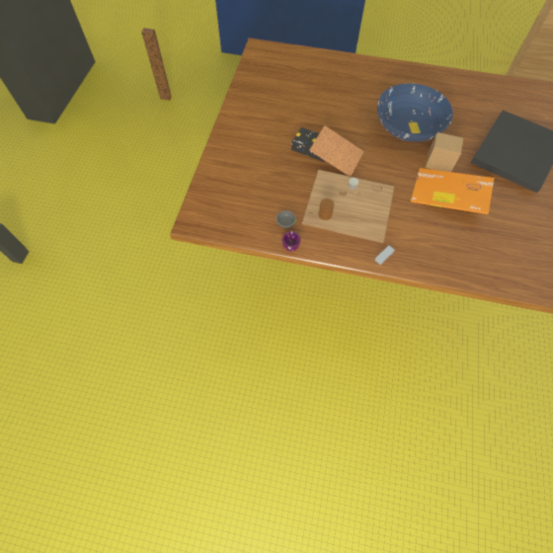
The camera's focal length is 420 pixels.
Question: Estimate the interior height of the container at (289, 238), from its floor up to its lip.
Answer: about 2cm

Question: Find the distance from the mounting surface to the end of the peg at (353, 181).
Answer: about 2cm

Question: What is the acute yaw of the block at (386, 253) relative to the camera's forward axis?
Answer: about 45°

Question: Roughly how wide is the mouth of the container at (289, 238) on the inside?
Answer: about 4cm

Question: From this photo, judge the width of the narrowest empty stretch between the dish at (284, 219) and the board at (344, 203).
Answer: about 2cm

